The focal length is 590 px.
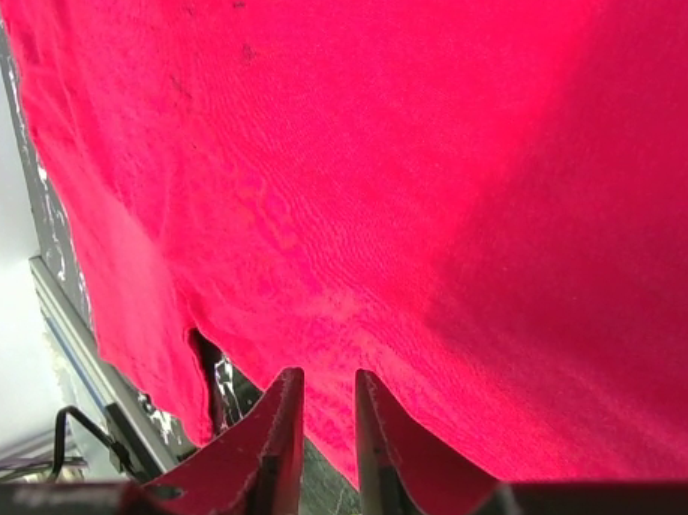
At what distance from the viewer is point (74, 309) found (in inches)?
20.82

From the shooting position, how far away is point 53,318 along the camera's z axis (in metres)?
0.607

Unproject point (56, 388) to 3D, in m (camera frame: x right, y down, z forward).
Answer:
(-0.372, 0.169, 0.737)

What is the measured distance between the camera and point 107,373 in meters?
0.497

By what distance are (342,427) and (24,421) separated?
2.219 feet

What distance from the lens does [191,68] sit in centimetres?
22.0

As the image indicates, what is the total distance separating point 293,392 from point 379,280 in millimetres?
57

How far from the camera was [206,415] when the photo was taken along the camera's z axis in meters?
0.317

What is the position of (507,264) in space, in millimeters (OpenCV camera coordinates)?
(37, 2, 133)

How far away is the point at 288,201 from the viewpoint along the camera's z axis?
0.638ft

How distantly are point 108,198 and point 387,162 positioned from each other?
23.5 centimetres

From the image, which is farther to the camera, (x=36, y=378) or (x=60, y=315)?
(x=36, y=378)

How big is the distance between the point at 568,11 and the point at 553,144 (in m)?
0.023

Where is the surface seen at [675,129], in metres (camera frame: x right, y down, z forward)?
(0.055, -0.021, 0.099)

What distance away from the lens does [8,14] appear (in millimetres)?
366

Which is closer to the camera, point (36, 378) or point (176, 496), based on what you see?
point (176, 496)

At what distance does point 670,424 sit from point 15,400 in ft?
2.515

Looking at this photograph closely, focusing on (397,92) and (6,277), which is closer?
(397,92)

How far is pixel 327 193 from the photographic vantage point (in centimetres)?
17.7

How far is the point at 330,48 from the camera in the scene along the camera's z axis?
158mm

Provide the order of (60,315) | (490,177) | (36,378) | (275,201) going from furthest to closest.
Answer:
(36,378)
(60,315)
(275,201)
(490,177)

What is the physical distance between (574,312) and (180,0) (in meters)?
0.172

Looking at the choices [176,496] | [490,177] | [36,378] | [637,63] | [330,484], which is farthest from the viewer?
[36,378]
